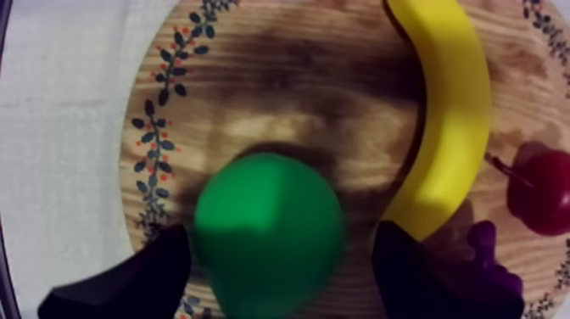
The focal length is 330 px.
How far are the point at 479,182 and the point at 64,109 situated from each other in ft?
0.806

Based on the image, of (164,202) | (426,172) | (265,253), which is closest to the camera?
(265,253)

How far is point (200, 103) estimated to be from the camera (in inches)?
6.16

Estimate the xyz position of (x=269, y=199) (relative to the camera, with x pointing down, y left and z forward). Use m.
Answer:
(0.014, 0.009, 0.114)

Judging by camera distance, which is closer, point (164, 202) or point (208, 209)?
point (208, 209)

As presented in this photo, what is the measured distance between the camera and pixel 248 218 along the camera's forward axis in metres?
0.113

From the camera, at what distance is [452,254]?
0.164m

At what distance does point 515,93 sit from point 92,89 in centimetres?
24.4

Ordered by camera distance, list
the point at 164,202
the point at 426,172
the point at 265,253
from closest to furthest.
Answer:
the point at 265,253 < the point at 426,172 < the point at 164,202

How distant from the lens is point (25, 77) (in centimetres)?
16.1

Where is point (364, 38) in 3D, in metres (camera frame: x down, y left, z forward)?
(-0.062, -0.035, 0.158)

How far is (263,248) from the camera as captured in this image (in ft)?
0.366

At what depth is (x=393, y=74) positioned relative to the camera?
6.25 inches

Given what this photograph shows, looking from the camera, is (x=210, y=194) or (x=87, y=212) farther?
(x=87, y=212)

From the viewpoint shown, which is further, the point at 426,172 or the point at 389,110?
the point at 389,110

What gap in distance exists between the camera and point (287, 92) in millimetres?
159

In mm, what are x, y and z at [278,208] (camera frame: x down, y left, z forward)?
(16, 6, 113)

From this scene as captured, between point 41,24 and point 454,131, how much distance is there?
0.251 m

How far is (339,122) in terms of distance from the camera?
0.161 metres

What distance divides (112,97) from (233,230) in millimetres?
112

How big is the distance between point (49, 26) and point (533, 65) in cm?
30.4

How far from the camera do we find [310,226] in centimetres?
11.4
